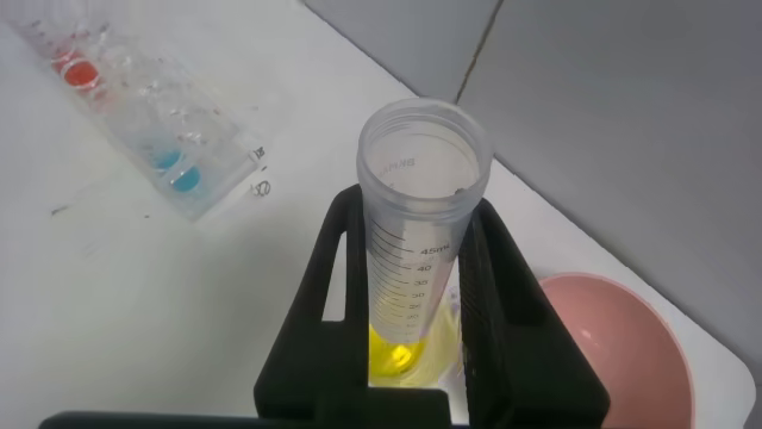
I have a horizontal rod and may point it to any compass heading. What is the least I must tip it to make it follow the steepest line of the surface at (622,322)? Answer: 66 degrees
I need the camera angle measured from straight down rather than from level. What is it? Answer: 20 degrees
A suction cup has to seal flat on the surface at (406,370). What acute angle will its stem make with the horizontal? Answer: 79 degrees
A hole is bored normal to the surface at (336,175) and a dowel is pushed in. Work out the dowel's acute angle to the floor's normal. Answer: 0 degrees
